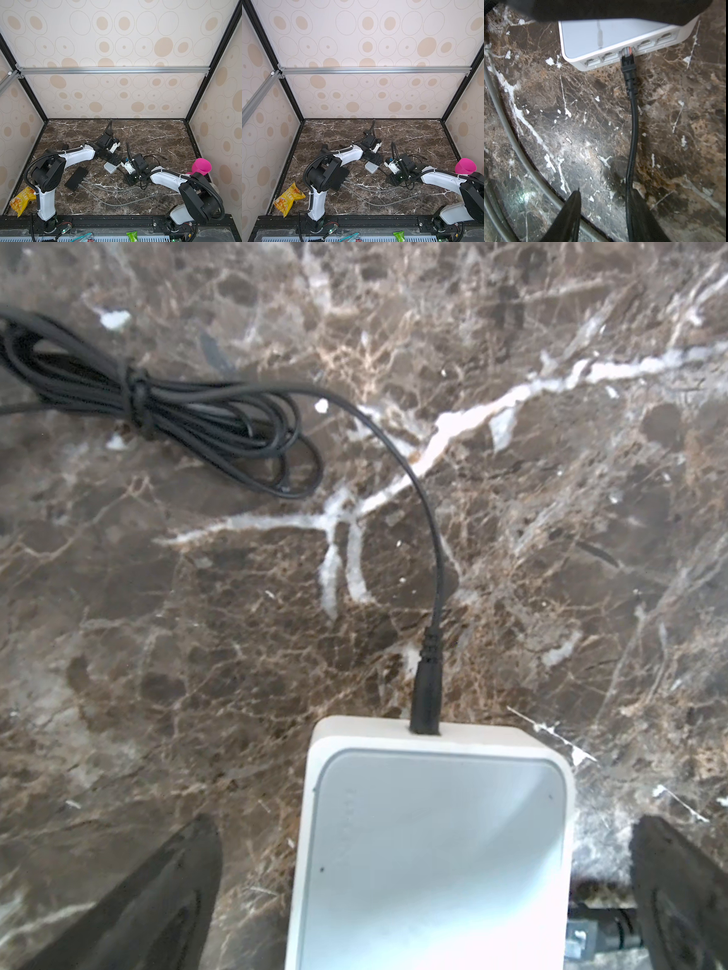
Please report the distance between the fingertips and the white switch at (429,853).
0.008 metres.
